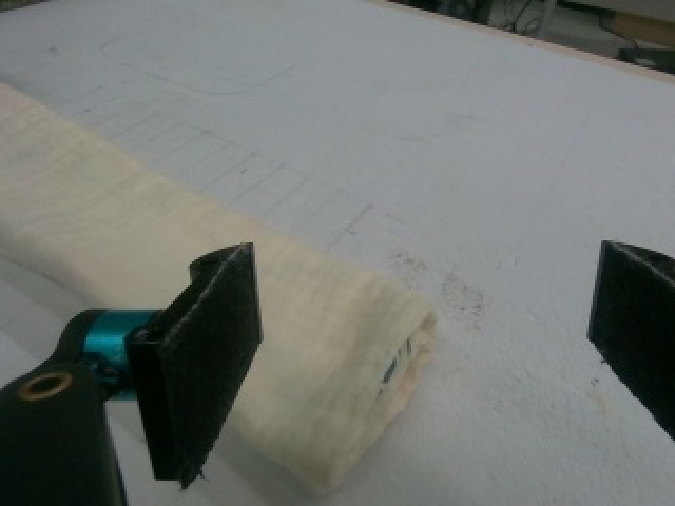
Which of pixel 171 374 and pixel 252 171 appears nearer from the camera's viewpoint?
pixel 171 374

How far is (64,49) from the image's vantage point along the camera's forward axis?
0.36 metres

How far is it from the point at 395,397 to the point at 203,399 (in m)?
0.08

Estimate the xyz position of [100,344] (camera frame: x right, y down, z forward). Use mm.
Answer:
(-37, 14, 75)

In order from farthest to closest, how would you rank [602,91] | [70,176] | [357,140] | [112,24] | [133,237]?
[112,24]
[602,91]
[357,140]
[70,176]
[133,237]

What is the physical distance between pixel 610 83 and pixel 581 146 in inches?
4.23

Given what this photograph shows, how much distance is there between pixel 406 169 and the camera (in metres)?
0.26

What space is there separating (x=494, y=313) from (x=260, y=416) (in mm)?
104

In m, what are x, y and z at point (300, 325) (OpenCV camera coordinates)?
(-0.013, 0.026, 0.166)

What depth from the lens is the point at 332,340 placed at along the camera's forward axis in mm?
161

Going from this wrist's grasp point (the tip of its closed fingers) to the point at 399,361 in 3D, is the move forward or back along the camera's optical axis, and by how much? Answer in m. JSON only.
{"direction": "forward", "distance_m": 0.030}

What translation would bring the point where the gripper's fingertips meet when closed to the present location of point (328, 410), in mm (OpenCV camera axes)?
(-21, 39, 21)

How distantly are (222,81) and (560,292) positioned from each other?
264 mm

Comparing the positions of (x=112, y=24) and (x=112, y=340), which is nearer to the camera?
(x=112, y=340)

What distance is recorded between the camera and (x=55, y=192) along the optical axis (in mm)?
215

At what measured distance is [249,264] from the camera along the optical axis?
100mm

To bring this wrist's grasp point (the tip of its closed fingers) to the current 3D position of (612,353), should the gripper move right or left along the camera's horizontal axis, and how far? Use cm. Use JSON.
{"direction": "right", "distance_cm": 3.8}

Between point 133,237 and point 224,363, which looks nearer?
point 224,363

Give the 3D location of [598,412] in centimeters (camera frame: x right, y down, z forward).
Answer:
(9.3, 5.7, 15.6)

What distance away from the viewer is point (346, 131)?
0.28 meters

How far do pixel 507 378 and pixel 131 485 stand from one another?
0.425ft

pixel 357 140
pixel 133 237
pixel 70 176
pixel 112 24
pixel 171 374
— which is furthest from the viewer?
pixel 112 24

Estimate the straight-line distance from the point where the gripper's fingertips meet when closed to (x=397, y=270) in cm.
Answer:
9.3

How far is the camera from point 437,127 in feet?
0.94

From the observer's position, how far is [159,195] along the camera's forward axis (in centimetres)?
21.4

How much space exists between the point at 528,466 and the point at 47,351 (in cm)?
17.5

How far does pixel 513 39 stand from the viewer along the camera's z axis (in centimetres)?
39.4
